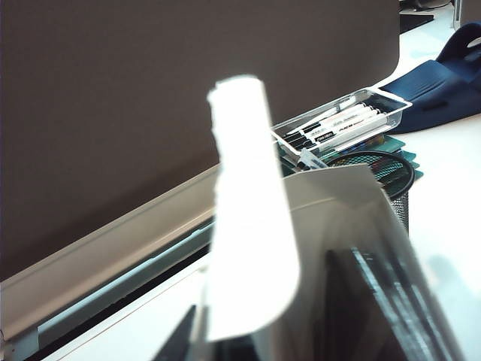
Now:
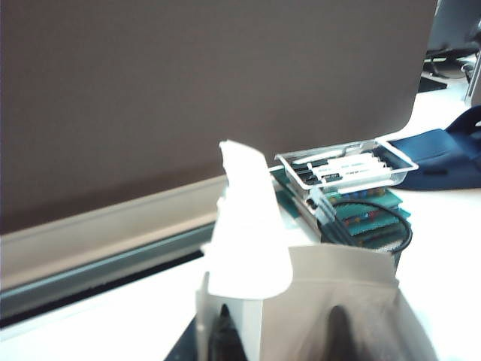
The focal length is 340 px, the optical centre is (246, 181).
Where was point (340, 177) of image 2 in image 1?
[334, 135]
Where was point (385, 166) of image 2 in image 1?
[379, 112]
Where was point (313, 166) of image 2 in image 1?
[305, 131]
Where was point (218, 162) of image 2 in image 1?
[213, 150]
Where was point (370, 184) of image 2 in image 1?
[366, 135]
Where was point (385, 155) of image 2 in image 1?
[377, 101]
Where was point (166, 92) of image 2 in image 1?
[139, 94]
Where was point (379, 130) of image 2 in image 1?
[369, 78]
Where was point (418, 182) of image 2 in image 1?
[418, 120]
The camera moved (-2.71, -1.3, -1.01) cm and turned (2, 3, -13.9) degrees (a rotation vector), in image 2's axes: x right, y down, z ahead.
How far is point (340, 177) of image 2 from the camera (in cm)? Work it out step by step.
In image 1: (334, 135)
Lens distortion: small
Without the rotation = (334, 135) rotated by (-2, -3, 13.9) degrees = (322, 167)
Shift in x = 322 - 340 = -18 px
Pixels from centre = 322 - 246 = 76 px
Depth = (focal length * move right - pixels from centre * move ahead) / shift = (340 * (-2.71) - 76 * (-1.01)) / (-18) = (-921.4 - (-76.76)) / (-18) = -844.64 / (-18) = 46.9 cm
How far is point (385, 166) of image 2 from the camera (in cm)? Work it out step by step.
In image 1: (379, 112)
Lens distortion: small
Without the rotation = (379, 112) rotated by (-2, -3, 13.9) degrees = (369, 156)
Shift in x = 369 - 385 = -16 px
Pixels from centre = 369 - 246 = 123 px
Depth = (focal length * move right - pixels from centre * move ahead) / shift = (340 * (-2.71) - 123 * (-1.01)) / (-16) = (-921.4 - (-124.23)) / (-16) = -797.17 / (-16) = 49.8 cm
